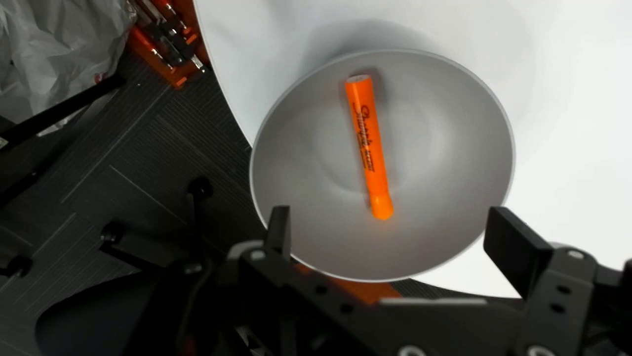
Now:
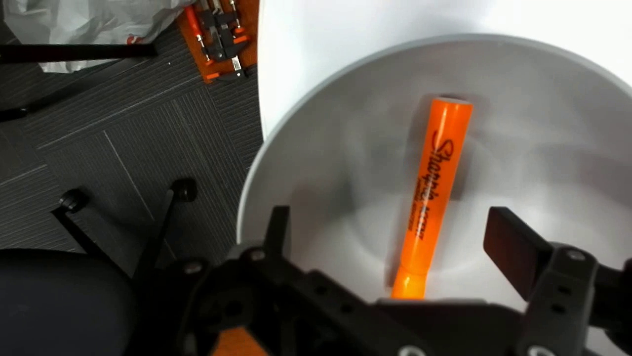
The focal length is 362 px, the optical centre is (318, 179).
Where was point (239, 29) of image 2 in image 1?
[186, 30]
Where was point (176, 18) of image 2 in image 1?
[127, 42]
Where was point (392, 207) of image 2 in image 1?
[349, 156]
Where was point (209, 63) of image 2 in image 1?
[173, 71]
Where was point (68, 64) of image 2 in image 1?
[57, 123]
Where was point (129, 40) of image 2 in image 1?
[97, 79]
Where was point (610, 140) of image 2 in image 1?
[450, 76]
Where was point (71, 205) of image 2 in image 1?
[112, 238]
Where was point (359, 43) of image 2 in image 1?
[283, 58]
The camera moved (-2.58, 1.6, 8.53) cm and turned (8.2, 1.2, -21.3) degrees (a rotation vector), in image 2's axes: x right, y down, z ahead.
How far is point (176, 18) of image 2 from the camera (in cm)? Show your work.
In image 1: (127, 42)
Lens distortion: small
Without the rotation = (127, 42) rotated by (-8.2, -1.2, 21.3) degrees = (179, 39)
Shift in y = 39 - 18 = 21 px
Pixels from centre = 39 - 179 = -140 px
Depth = (focal length * move down - pixels from centre * move ahead) / shift = (362 * 1.6 - (-140) * 8.53) / 21 = (579.2 - (-1194.2)) / 21 = 1773.4 / 21 = 84.4 cm
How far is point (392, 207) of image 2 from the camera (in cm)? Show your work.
In image 1: (349, 156)
Lens distortion: small
Without the rotation = (349, 156) rotated by (-8.2, -1.2, 21.3) degrees = (338, 218)
Shift in x = 338 - 392 = -54 px
Pixels from centre = 338 - 318 = 20 px
Depth = (focal length * move right - pixels from centre * move ahead) / shift = (362 * (-2.58) - 20 * 8.53) / (-54) = (-933.96 - 170.6) / (-54) = -1104.56 / (-54) = 20.5 cm
